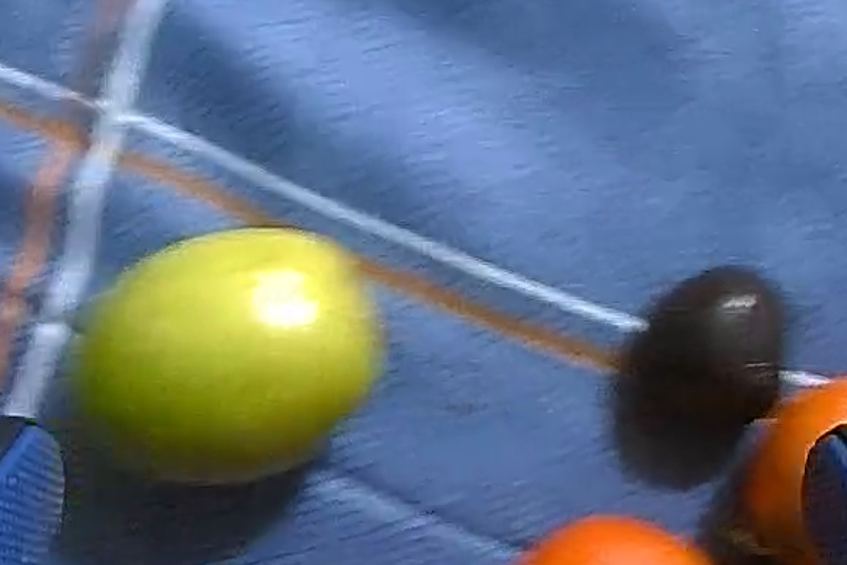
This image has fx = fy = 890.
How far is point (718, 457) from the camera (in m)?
0.147
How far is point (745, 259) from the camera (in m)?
0.153
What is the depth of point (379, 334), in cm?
15.7
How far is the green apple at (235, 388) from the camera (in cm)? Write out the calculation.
Physical size ≈ 3.8 cm
Edges: (198, 237), (257, 476)
Apparent size = √((257 − 198)² + (476 − 237)²) = 246 px
Distance = focal length × physical size ÷ apparent size = 890 × 3.8 ÷ 246 = 13.7 cm
